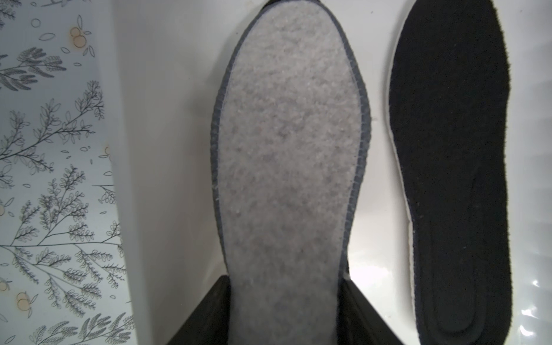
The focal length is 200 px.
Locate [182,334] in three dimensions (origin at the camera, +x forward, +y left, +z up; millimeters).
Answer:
(63, 29, -47)

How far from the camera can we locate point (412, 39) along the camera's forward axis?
0.392ft

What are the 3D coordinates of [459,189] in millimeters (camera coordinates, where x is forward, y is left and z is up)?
(121, -115, -10)

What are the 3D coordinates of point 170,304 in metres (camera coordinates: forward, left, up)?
(0.083, 0.043, -0.051)

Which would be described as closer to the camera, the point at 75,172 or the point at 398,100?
the point at 398,100

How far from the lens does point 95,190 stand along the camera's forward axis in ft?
0.489

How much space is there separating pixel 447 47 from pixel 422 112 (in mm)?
40

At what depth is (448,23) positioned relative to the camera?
118mm

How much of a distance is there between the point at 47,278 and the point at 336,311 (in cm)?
21.1

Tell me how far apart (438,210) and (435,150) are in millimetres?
35

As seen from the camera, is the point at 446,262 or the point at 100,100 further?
the point at 100,100

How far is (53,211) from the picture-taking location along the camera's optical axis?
15.1 cm

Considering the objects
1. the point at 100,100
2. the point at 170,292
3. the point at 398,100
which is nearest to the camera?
the point at 170,292

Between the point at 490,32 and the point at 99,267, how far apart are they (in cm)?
30.5

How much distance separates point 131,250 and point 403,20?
0.185 metres

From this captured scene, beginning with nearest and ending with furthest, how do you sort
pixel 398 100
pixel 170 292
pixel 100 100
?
pixel 170 292
pixel 398 100
pixel 100 100

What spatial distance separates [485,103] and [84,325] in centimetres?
31.6

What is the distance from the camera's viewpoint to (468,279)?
0.124m

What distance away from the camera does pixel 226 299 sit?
8.5cm

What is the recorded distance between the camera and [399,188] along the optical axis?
0.133m

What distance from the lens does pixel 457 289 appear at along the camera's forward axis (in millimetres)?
125

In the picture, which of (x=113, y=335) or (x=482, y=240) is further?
(x=113, y=335)

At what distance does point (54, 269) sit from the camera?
0.506 feet
